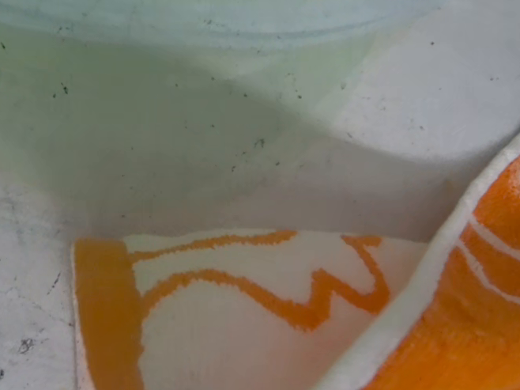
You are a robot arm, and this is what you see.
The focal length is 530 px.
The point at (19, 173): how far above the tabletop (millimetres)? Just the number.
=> 0
